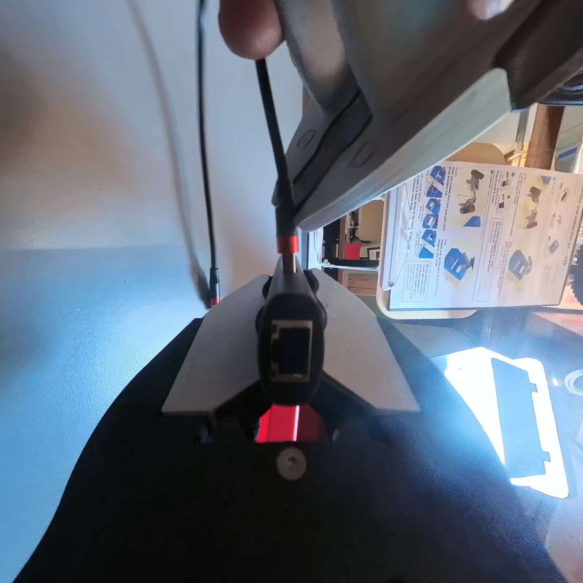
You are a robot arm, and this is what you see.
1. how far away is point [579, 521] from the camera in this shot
271.0 cm
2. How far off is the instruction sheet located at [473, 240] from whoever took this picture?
49.0 cm
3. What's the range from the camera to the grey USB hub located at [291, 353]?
5.6 cm
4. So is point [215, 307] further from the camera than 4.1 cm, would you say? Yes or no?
yes
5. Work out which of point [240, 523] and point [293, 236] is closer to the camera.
point [240, 523]
